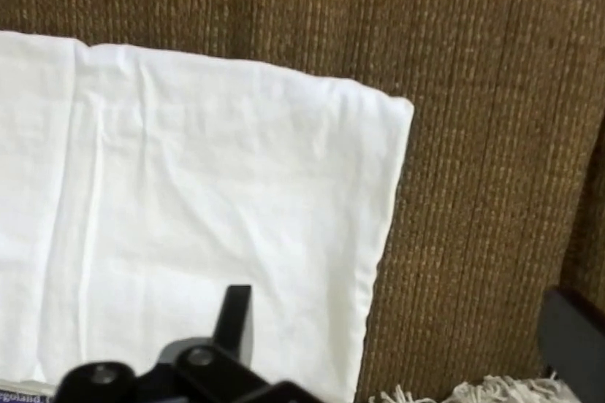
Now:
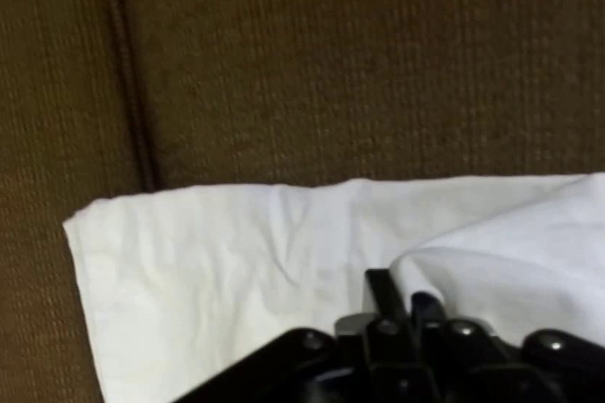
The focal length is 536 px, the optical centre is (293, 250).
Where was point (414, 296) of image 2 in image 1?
on the gripper
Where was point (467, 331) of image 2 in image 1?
on the gripper
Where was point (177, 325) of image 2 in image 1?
out of view
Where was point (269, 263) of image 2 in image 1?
out of view
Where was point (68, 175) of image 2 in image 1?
out of view
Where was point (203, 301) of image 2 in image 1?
out of view
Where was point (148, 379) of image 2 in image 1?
out of view
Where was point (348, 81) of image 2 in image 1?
out of view
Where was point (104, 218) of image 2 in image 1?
out of view
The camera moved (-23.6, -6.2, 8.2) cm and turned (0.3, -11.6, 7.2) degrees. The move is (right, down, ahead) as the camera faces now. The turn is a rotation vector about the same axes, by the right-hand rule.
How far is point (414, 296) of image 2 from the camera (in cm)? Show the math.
Same point in image 1: it moves with the camera, so can't triangulate
Estimated depth ≈ 14.7 cm
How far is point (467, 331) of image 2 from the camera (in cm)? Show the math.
Same point in image 1: it moves with the camera, so can't triangulate
Estimated depth ≈ 12.6 cm
